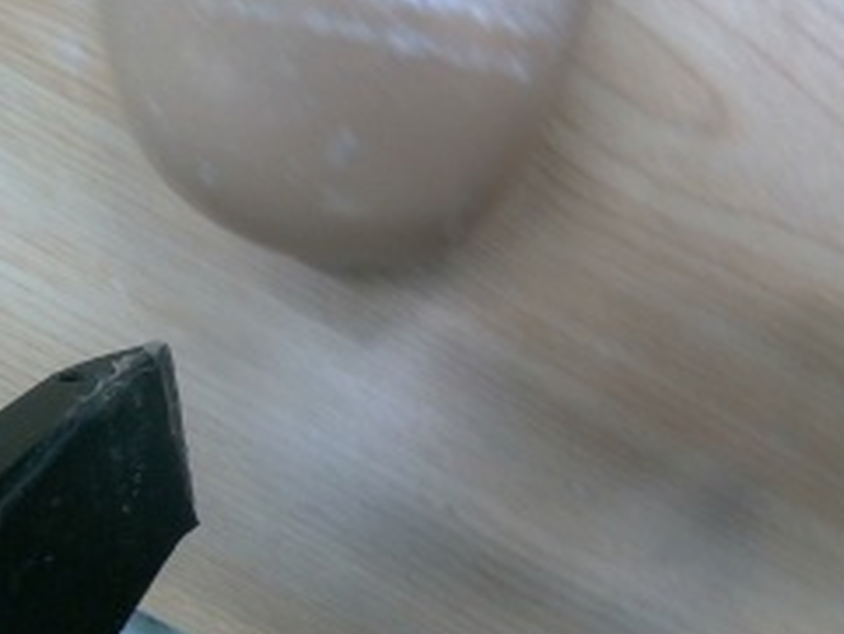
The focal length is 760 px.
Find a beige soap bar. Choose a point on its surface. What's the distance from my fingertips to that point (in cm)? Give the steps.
Where the fingertips would meet: at (577, 390), depth ≈ 11.2 cm
Beige soap bar: at (341, 57), depth ≈ 8.0 cm
Forward = object depth − fingertip depth = 8.0 − 11.2 = -3.2 cm
Right of the fingertips ≈ -2.7 cm
Down from the fingertips ≈ -3.7 cm
Total distance = √(forward² + right² + down²) = √((-3.2)² + (-2.7)² + (-3.7)²) = 5.6 cm
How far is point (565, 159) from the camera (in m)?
0.108
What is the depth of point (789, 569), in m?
0.125
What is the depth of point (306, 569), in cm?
13.3
